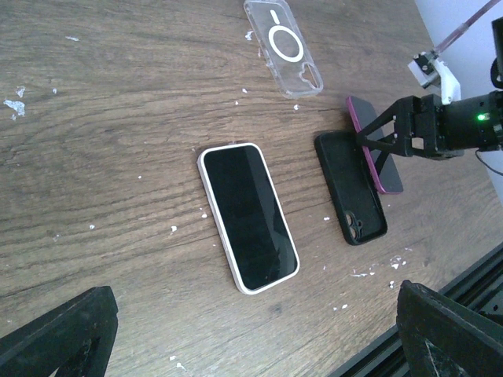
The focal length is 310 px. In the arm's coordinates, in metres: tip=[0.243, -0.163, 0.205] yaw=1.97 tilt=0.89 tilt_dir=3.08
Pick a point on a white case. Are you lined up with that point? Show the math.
White case: at (201, 166)
Going straight down, the gripper lands at: (144, 300)
Offset right in the image ≈ 0.039 m
Offset up in the image ≈ 0.127 m
Image right, in the arm's axes = (cos(yaw), sin(yaw)) = (cos(1.97), sin(1.97)) = (-0.389, 0.921)
Image up, in the arm's axes = (-sin(yaw), cos(yaw)) = (-0.921, -0.389)
Move = offset right * image right + offset up * image up = 0.039 * (-0.389, 0.921) + 0.127 * (-0.921, -0.389) = (-0.132, -0.013) m
Goal = tip + move = (0.243, -0.163) + (-0.132, -0.013) = (0.111, -0.176) m
Distance to move = sqrt((-0.132)^2 + (-0.013)^2) = 0.133 m
Lined up (within 0.02 m)? 0.133 >= 0.02, so no
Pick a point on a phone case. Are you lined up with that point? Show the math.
Phone case: at (354, 192)
Going straight down, the gripper lands at: (144, 300)
Offset right in the image ≈ 0.253 m
Offset up in the image ≈ 0.134 m
Image right, in the arm's axes = (cos(yaw), sin(yaw)) = (cos(1.97), sin(1.97)) = (-0.389, 0.921)
Image up, in the arm's axes = (-sin(yaw), cos(yaw)) = (-0.921, -0.389)
Move = offset right * image right + offset up * image up = 0.253 * (-0.389, 0.921) + 0.134 * (-0.921, -0.389) = (-0.222, 0.181) m
Goal = tip + move = (0.243, -0.163) + (-0.222, 0.181) = (0.021, 0.018) m
Distance to move = sqrt((-0.222)^2 + 0.181^2) = 0.286 m
Lined up (within 0.02 m)? 0.286 >= 0.02, so no
